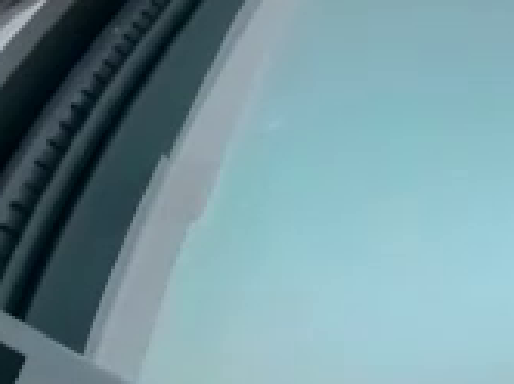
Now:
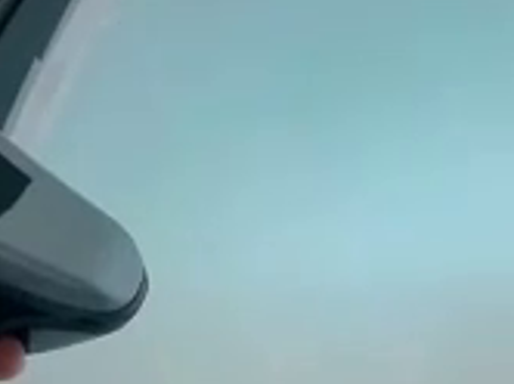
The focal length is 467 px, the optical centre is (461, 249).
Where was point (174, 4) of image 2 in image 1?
[371, 113]
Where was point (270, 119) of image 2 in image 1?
out of view
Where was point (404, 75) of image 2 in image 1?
out of view
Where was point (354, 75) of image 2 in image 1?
out of view
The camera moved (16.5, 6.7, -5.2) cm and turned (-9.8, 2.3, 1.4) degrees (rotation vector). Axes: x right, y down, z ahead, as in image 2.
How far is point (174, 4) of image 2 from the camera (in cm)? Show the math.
In image 1: (371, 113)
Lens distortion: too large to triangulate
Depth ~ 32.9 cm
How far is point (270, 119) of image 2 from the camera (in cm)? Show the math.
In image 1: out of view, so can't triangulate
Depth ~ 25.8 cm
